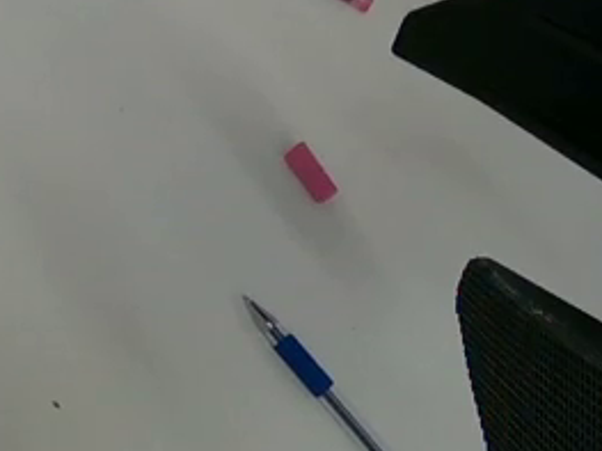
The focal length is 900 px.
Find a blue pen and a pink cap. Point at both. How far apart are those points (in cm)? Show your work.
Blue pen: pixel (291, 351), depth ≈ 39.3 cm
Pink cap: pixel (303, 161), depth ≈ 44.9 cm
Difference in the image plane ≈ 8.4 cm
Depth difference = 44.9 - 39.3 = 5.6 cm
Straight-line distance = √(difference in the image plane² + depth difference²) = √(8.4² + 5.6²) = 10.1 cm
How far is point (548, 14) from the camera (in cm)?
21.1
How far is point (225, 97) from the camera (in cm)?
46.1
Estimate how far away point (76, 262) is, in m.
0.389
